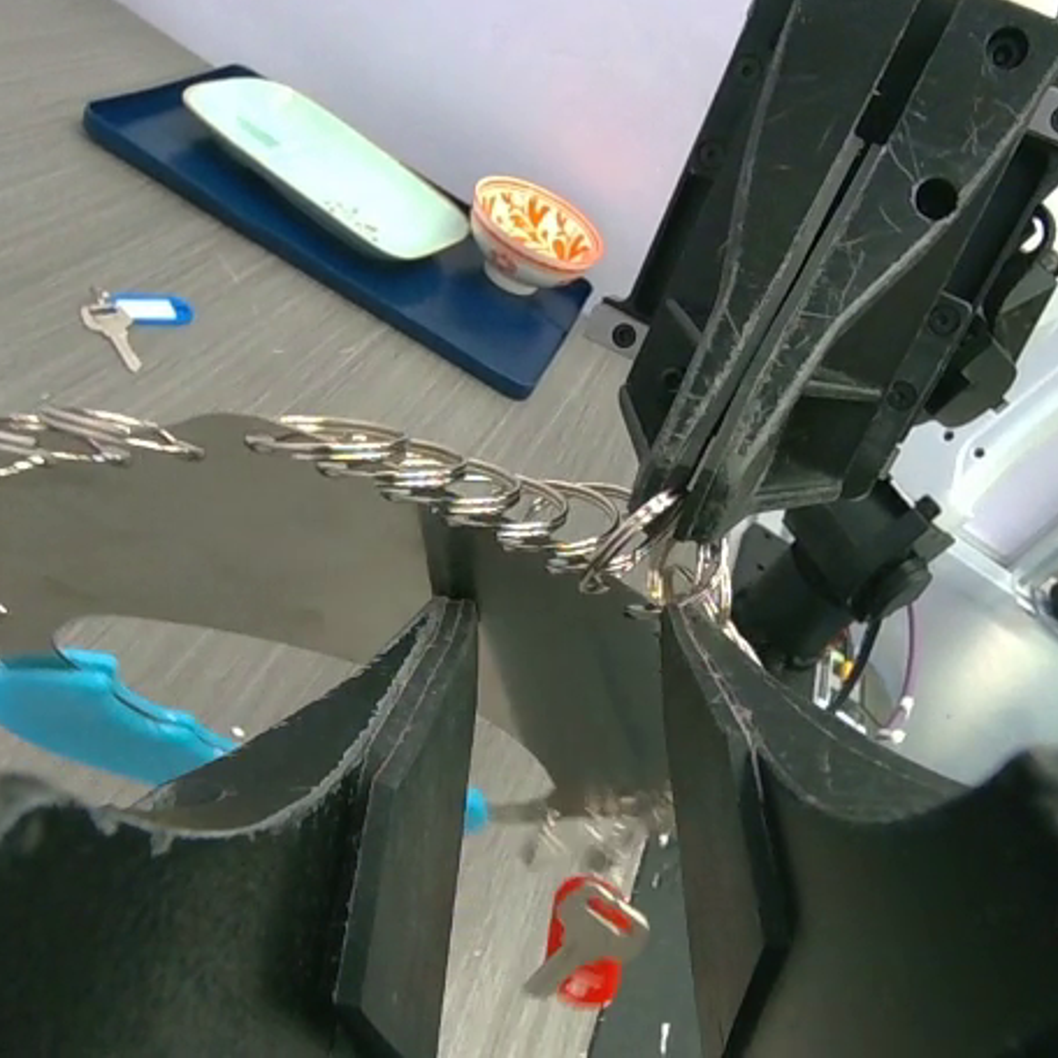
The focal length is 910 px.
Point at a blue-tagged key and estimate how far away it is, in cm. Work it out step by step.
Pixel: (154, 309)
Opposite edges: (119, 309), (191, 309)
Apparent size = 191 − 119 = 72 px
Actual size ≈ 4.0 cm
Depth = focal length × actual size / apparent size = 910 × 4.0 / 72 = 50.6 cm
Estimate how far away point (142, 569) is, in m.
0.156
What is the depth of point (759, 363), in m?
0.146
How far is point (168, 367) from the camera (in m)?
0.505
